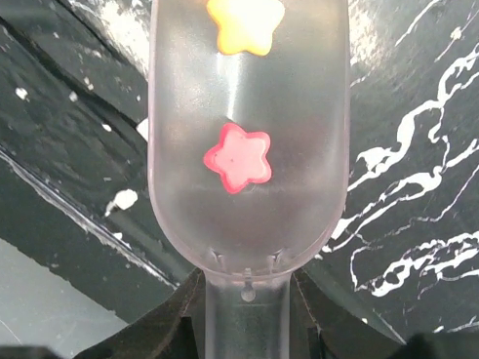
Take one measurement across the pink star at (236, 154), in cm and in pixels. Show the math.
Physical size ≈ 2.1 cm
Endpoints: (235, 123), (239, 192)
Size in the image = √((239 − 235)² + (192 − 123)²) = 69 px
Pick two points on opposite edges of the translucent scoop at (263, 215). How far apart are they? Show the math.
Physical size ≈ 5.3 cm
Endpoints: (156, 215), (339, 215)
Size in the image = 339 − 156 = 183 px
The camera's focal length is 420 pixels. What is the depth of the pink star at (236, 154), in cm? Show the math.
Depth = focal length × physical size / size in the image = 420 × 2.1 / 69 = 12.8 cm
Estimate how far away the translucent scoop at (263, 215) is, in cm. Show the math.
Depth = focal length × physical size / size in the image = 420 × 5.3 / 183 = 12.2 cm
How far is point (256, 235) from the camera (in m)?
0.121
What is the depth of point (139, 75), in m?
0.262
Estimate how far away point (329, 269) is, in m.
0.350
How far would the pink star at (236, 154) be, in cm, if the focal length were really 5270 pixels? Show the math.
Depth = focal length × physical size / size in the image = 5270 × 2.1 / 69 = 160.4 cm
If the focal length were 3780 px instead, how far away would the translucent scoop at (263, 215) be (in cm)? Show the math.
Depth = focal length × physical size / size in the image = 3780 × 5.3 / 183 = 109.5 cm
